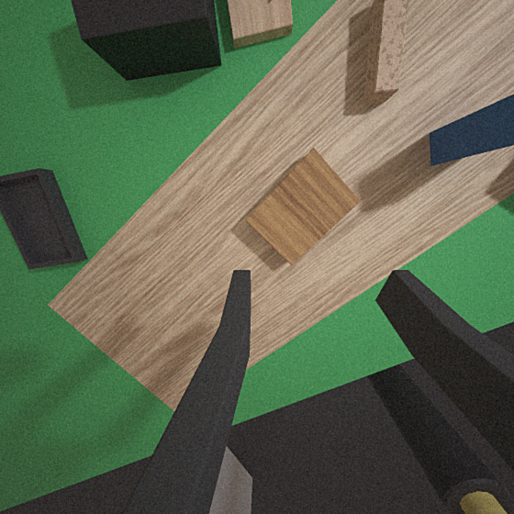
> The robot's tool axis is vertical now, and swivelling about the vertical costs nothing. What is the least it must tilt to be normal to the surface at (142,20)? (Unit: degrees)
approx. 0°
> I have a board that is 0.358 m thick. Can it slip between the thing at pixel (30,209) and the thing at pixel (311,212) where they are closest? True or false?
false
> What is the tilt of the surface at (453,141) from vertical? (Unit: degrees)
approx. 0°
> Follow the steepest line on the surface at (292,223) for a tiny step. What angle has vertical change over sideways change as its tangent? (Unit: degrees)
approx. 0°
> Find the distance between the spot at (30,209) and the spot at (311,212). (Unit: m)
approx. 0.307 m
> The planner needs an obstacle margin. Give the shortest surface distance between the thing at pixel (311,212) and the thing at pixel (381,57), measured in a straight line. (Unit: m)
approx. 0.060 m
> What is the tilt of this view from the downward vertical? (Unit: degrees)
approx. 15°
